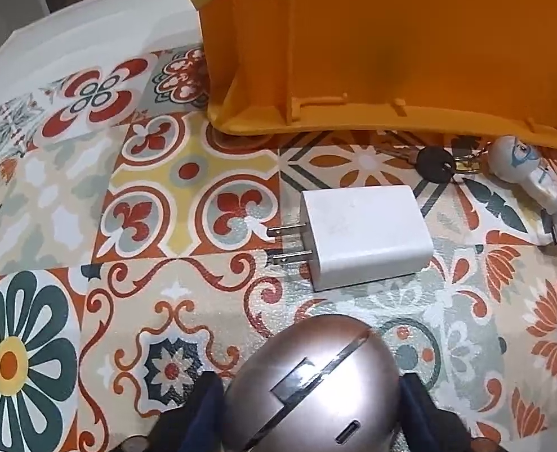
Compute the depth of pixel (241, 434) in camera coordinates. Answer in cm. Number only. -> 8.7
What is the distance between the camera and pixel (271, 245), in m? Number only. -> 0.149
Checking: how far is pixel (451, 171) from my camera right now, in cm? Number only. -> 16.3
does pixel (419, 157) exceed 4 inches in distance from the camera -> Yes
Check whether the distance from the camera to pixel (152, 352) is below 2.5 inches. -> No
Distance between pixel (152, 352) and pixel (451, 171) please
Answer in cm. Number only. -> 16.5
